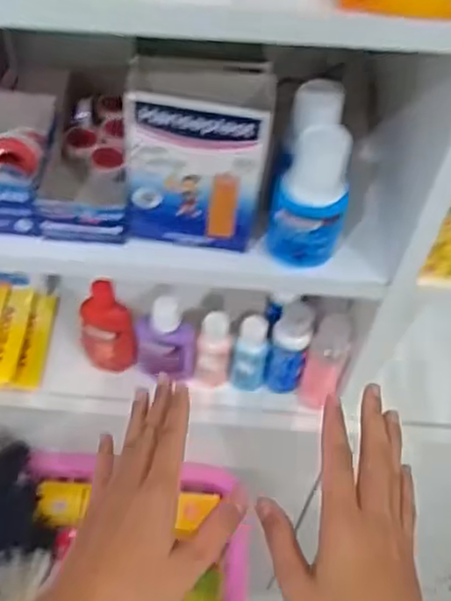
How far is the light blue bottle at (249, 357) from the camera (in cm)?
68.7
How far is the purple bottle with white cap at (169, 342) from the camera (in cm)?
67.1
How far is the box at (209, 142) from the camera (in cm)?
50.4
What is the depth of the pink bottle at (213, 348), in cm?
68.4
